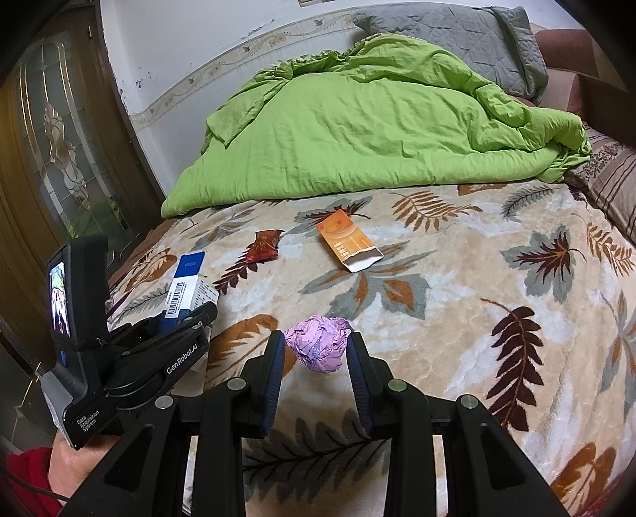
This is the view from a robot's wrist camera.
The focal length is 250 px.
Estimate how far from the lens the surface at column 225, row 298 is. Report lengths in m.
About 0.325 m.
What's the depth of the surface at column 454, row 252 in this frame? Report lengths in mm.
About 263 mm.
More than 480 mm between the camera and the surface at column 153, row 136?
Yes.
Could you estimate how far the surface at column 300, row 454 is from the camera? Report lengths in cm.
About 14.7 cm.
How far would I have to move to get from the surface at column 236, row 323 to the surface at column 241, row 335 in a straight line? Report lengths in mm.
About 23 mm.
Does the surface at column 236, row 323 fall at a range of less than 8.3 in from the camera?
No.
